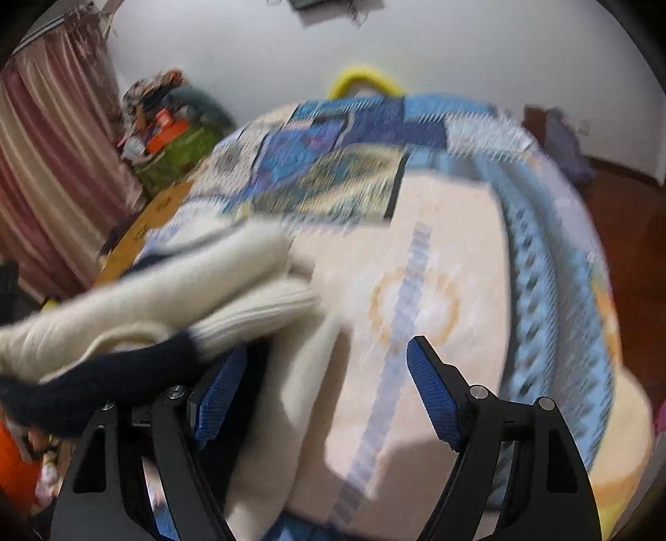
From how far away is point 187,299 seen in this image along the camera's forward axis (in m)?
0.104

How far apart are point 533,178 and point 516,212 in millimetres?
137

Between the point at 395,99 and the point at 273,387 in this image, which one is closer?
the point at 273,387

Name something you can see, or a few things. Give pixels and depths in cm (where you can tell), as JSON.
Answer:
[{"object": "pink curtain", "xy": [50, 167]}, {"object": "sweater", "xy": [175, 300], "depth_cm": 10.1}]

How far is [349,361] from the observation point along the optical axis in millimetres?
147

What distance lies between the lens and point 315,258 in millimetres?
191

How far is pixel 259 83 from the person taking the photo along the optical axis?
113.2cm

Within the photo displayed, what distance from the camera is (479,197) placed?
0.182 m

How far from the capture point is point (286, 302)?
12.1 centimetres

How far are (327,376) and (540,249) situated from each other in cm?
16.6

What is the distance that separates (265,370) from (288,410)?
0.025 meters

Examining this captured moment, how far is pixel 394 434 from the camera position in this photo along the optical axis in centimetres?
12.1

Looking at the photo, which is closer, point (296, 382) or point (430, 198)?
point (296, 382)

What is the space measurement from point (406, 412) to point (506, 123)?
0.517 meters

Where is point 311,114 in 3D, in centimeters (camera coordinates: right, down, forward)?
(-3.6, -41.1, 56.4)

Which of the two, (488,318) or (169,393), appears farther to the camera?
(488,318)

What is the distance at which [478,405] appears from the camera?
0.205 ft

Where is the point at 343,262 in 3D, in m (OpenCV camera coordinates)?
(0.013, -0.010, 0.182)
